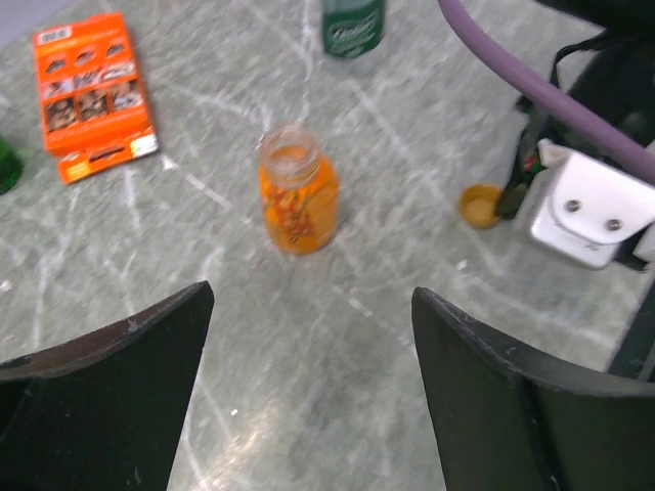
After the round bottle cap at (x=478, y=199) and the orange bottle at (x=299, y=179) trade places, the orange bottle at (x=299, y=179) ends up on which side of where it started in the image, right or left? right
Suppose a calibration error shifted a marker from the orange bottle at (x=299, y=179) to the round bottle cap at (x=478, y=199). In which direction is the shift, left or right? right
